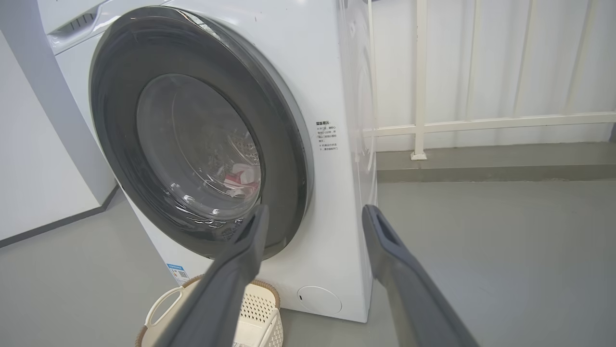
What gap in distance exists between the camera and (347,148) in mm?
339

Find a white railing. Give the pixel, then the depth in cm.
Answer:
(481,122), 91.9 cm

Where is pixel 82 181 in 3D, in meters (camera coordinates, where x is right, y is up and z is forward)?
(-1.268, -0.052, 1.260)

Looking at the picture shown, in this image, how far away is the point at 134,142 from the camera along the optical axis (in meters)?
0.468

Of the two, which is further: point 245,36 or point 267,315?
point 267,315

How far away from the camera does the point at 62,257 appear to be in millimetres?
993

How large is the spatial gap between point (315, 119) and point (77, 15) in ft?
1.529

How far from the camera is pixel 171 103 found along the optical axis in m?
0.462

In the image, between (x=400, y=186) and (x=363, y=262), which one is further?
(x=400, y=186)

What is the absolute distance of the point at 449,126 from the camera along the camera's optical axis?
950 millimetres

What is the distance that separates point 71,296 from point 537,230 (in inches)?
60.55

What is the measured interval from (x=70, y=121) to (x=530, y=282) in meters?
2.093

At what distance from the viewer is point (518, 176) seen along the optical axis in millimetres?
900

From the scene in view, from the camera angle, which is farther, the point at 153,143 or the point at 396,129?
the point at 396,129

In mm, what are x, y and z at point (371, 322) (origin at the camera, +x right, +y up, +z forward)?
(143, -337, 518)

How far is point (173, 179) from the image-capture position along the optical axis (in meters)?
0.514

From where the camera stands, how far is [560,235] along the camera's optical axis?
63.8 cm

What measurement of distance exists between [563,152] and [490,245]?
621mm
